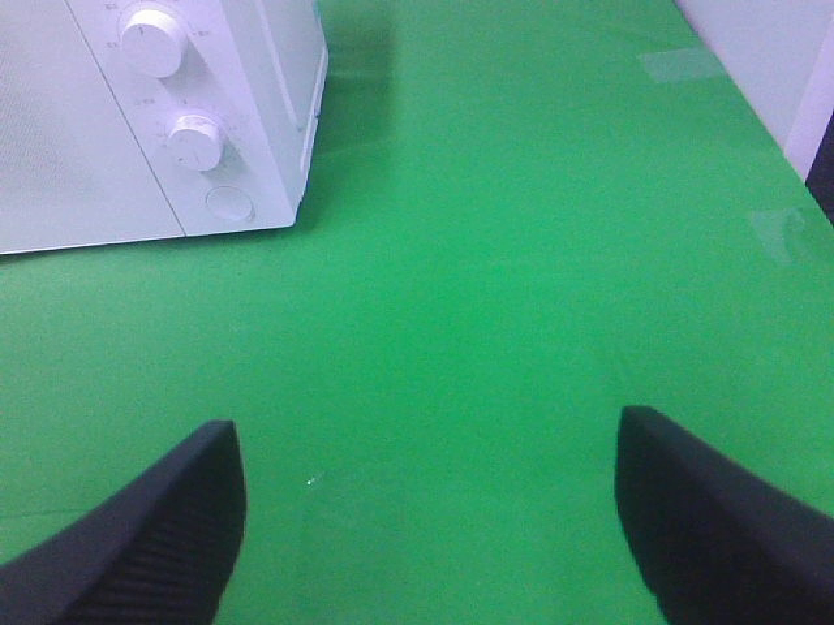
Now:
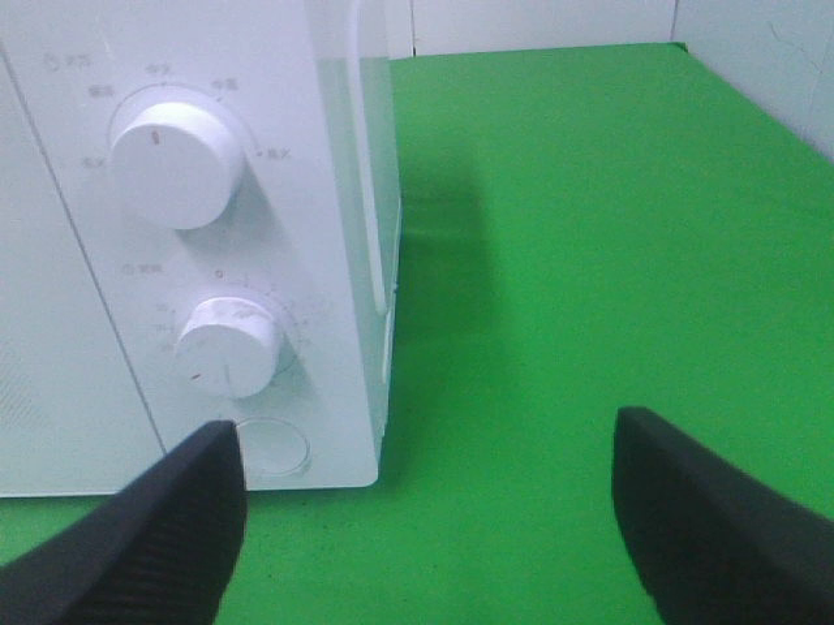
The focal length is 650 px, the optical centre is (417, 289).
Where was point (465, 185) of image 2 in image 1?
[385, 31]
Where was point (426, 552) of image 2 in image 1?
[324, 259]
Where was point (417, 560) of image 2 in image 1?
[318, 262]
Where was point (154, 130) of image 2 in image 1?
[140, 26]
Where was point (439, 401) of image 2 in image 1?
[343, 184]
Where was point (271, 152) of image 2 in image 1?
[200, 33]
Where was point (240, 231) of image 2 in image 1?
[192, 77]
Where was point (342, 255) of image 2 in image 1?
[248, 88]
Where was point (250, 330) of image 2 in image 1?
[205, 131]
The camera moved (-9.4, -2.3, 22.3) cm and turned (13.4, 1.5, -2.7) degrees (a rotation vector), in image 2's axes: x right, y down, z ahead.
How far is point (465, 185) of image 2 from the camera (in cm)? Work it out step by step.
Same point in image 1: (385, 31)
Lens distortion: small
Corrected for the turn = (385, 31) rotated by (-13.4, -1.5, 2.7) degrees = (378, 193)
Parallax in x = 378 - 465 = -87 px
Pixels from centre = 378 - 417 = -39 px
Depth = (focal length · move right - pixels from centre · move ahead) / parallax = (650 · (-9.4) - (-39) · 22.3) / (-87) = (-6110 - (-869.7)) / (-87) = -5240.3 / (-87) = 60.2 cm
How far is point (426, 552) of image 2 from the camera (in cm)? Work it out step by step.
Same point in image 1: (324, 259)
Lens distortion: small
Corrected for the turn = (324, 259) rotated by (-13.4, -1.5, 2.7) degrees = (303, 408)
Parallax in y = 408 - 552 = -144 px
Pixels from centre = 408 - 289 = 119 px
Depth = (focal length · move down - pixels from centre · move ahead) / parallax = (650 · (-2.3) - 119 · 22.3) / (-144) = (-1495 - 2653.7) / (-144) = -4148.7 / (-144) = 28.8 cm
